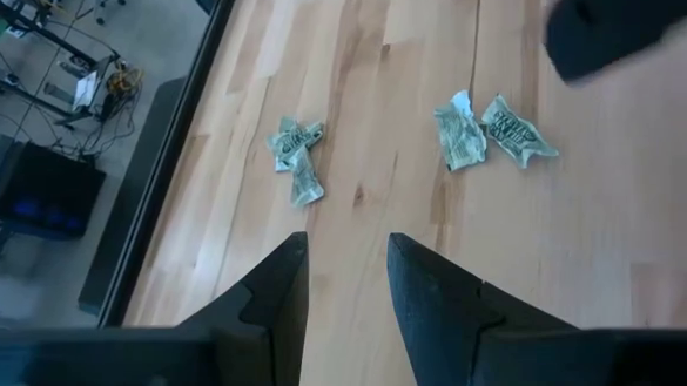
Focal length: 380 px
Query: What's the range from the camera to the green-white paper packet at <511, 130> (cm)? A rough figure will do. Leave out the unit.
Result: 25
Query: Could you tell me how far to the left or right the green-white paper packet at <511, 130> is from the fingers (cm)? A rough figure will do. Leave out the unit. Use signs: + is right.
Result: 12
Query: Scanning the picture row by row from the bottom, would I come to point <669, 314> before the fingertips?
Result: yes
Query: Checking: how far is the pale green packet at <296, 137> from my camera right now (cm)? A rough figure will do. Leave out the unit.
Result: 36
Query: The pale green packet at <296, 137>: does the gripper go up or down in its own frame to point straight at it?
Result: down
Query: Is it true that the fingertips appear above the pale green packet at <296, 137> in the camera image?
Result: no
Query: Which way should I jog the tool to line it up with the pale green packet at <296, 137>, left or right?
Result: left
